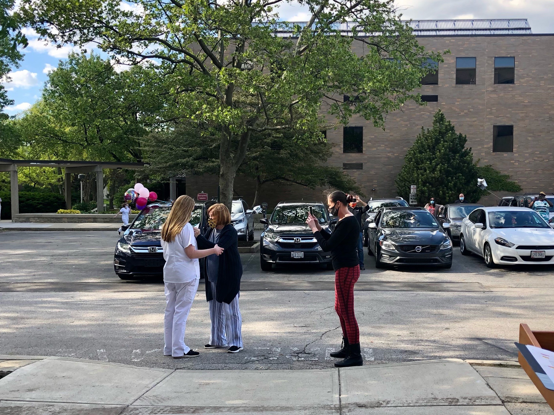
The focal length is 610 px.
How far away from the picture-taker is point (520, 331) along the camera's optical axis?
2.94m

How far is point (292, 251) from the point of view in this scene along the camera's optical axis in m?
14.7

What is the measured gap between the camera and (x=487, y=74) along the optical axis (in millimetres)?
39667

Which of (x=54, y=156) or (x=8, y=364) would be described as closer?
(x=8, y=364)

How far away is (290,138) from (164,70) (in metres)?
15.0

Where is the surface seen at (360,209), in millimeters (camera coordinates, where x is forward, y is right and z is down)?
(17886, 2456, 54)

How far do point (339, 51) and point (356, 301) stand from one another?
30.4 ft

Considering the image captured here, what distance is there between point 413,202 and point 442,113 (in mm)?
6916

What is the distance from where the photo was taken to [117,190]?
171 feet

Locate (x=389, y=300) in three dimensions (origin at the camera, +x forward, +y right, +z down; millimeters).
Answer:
(10608, 1970, 1634)

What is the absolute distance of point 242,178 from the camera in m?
41.0

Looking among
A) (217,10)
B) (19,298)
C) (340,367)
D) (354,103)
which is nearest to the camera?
(340,367)

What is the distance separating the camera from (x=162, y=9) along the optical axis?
17.6 meters

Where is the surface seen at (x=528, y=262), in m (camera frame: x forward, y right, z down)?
(14.55, 6.07, 1.32)

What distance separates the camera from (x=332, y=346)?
7424 millimetres

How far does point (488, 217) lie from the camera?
1611 cm

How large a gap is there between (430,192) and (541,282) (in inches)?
925

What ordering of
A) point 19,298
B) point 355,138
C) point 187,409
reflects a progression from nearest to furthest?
point 187,409 < point 19,298 < point 355,138

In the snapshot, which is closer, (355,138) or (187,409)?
(187,409)

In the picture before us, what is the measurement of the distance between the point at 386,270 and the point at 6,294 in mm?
8540

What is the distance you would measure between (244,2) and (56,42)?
5537mm

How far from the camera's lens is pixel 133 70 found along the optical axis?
19.1m
